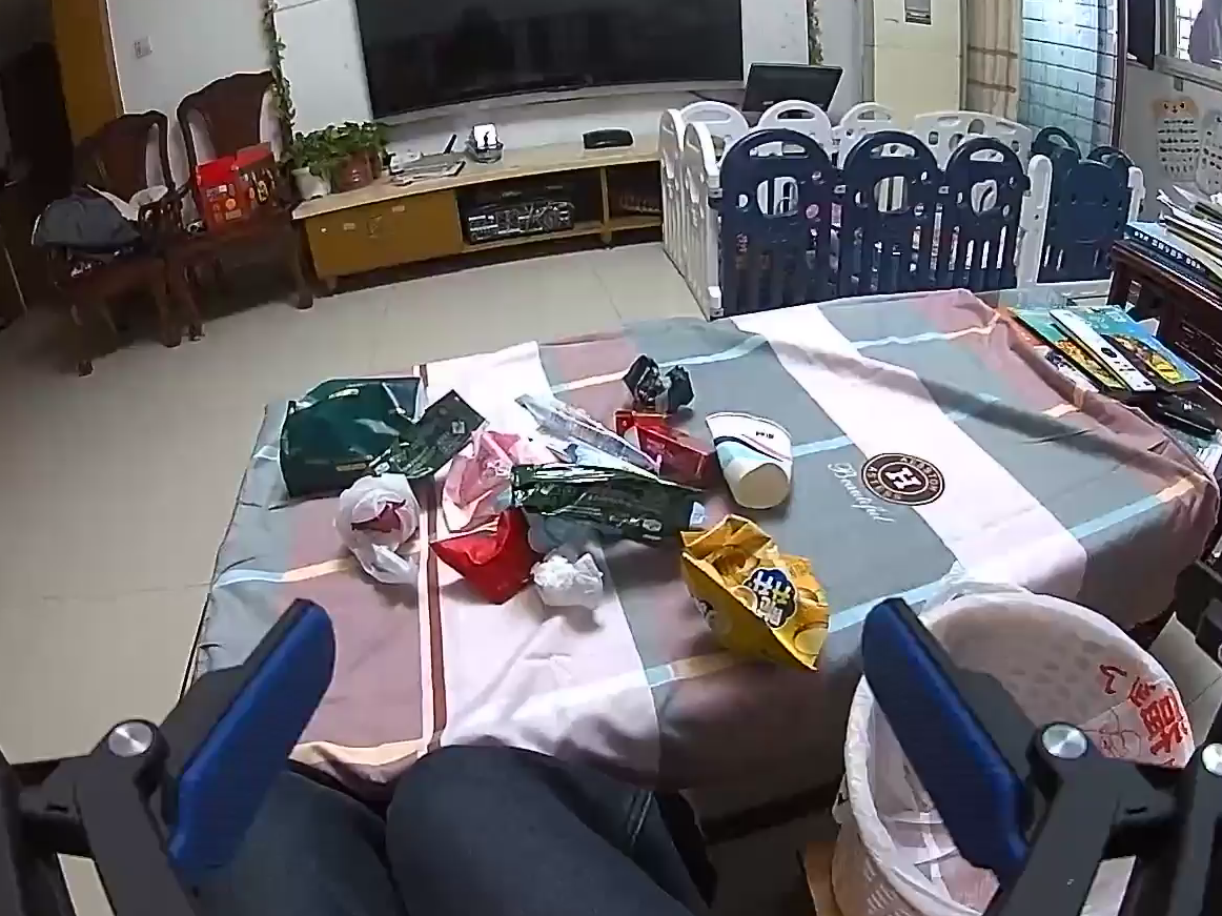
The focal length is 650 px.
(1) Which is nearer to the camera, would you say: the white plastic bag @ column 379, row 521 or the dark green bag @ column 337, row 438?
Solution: white plastic bag
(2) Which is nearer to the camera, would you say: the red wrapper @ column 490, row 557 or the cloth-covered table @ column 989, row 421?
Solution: red wrapper
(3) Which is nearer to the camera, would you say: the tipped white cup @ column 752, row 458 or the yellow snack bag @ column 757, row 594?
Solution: yellow snack bag
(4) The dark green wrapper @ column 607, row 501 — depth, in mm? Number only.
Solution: 469
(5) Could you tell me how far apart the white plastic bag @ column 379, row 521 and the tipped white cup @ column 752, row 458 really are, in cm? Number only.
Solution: 31.5
